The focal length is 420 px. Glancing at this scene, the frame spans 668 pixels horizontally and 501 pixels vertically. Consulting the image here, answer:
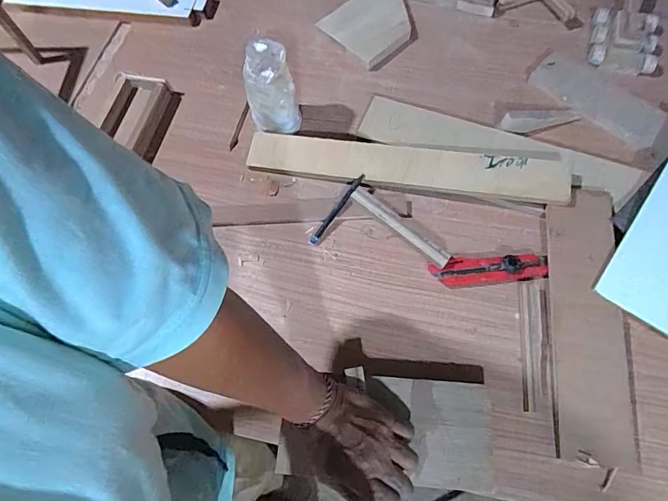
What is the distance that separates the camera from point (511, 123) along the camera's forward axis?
1.763 ft

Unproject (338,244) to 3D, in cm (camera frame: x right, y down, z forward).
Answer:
(0.6, -0.8, 51.3)

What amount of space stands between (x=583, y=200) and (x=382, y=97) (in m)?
0.295

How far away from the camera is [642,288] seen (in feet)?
1.439

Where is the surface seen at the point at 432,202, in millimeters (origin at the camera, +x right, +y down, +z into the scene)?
(126, -61, 527)

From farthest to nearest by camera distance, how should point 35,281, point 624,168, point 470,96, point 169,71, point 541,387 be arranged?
point 169,71, point 470,96, point 624,168, point 541,387, point 35,281

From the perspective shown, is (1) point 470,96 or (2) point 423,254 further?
(1) point 470,96

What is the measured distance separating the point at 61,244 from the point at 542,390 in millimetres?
443

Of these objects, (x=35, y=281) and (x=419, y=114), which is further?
(x=419, y=114)

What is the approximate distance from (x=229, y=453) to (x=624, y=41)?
73.1 cm

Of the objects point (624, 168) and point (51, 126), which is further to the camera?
point (624, 168)

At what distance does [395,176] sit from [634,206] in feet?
0.905

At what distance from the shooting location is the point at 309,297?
492 millimetres

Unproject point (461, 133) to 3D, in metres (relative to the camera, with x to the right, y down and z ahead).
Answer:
(0.168, -0.153, 0.541)

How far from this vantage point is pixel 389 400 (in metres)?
0.424

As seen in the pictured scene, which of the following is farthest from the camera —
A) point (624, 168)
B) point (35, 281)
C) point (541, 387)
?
point (624, 168)

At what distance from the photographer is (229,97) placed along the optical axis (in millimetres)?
617

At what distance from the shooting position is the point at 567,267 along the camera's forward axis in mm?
465

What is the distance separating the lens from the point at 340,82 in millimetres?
612

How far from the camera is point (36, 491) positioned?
7.09 inches

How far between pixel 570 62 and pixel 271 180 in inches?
17.95

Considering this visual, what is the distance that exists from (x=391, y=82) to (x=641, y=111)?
13.33 inches

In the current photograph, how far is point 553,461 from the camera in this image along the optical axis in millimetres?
405
